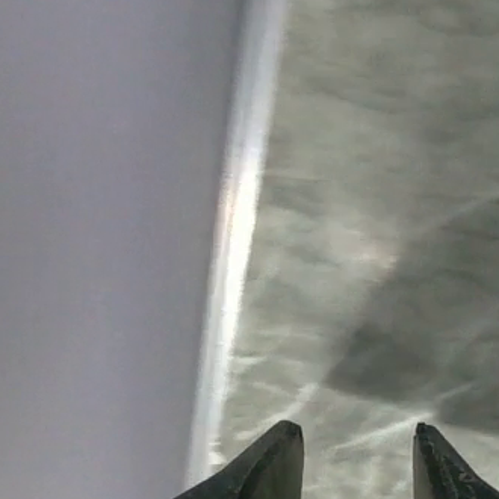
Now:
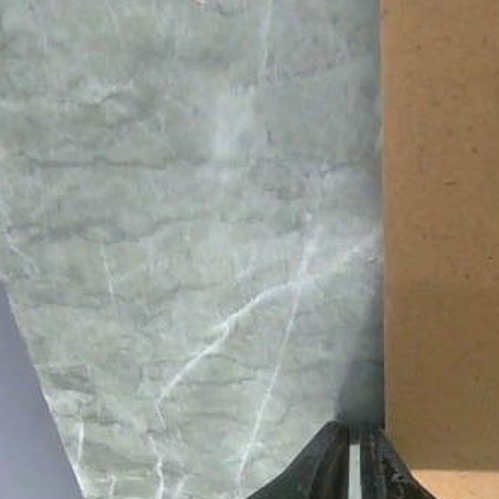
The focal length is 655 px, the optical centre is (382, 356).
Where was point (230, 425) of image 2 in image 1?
[471, 291]
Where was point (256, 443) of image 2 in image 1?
[494, 320]
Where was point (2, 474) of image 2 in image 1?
[146, 297]
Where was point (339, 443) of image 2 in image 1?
on the gripper
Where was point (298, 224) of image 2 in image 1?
out of view
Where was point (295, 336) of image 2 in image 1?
out of view
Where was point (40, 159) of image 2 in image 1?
out of view
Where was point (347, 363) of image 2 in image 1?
out of view
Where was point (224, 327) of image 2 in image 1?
out of view
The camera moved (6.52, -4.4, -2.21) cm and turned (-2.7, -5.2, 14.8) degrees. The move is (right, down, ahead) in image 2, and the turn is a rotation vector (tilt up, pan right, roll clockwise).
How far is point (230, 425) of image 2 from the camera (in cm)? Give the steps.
Same point in image 1: (471, 291)
Lens distortion: small
Corrected for the turn = (471, 291) rotated by (2.7, 5.2, -14.8) degrees = (508, 230)
Parallax in x = 508 - 230 = 278 px
Pixels from centre = 508 - 382 = 126 px
Depth = (focal length * move right - pixels from centre * move ahead) / parallax = (655 * 6.52 - 126 * (-2.21)) / 278 = (4270.6 - (-278.46)) / 278 = 4549.06 / 278 = 16.4 cm
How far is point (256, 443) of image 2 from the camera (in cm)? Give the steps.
Same point in image 1: (494, 320)
Lens distortion: small
Corrected for the turn = (494, 320) rotated by (2.7, 5.2, -14.8) degrees = (539, 252)
Parallax in x = 539 - 256 = 283 px
Pixels from centre = 539 - 382 = 157 px
Depth = (focal length * move right - pixels from centre * move ahead) / parallax = (655 * 6.52 - 157 * (-2.21)) / 283 = (4270.6 - (-346.97)) / 283 = 4617.57 / 283 = 16.3 cm
